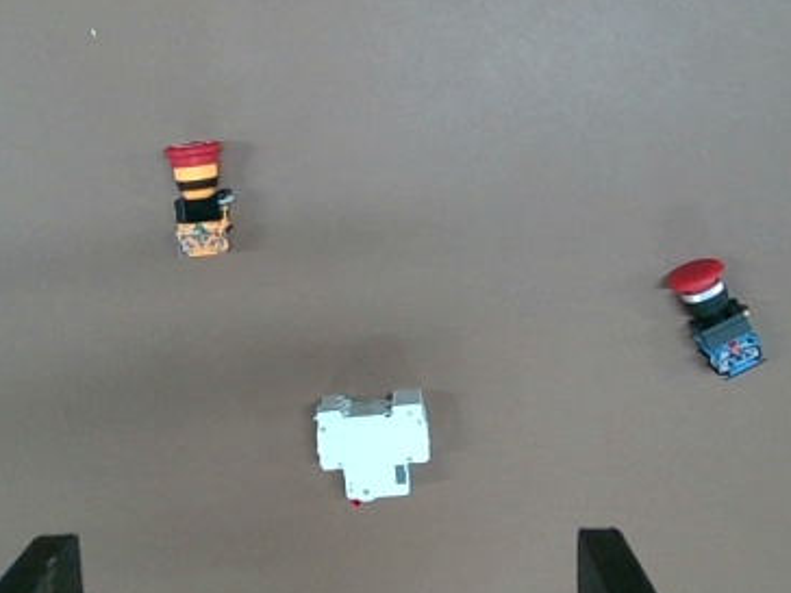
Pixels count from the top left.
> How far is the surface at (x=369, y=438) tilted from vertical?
88 degrees
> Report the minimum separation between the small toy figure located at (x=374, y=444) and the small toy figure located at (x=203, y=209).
0.13 metres
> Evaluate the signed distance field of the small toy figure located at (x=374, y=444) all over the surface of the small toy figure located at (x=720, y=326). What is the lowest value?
0.19 metres
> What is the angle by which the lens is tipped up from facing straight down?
12 degrees
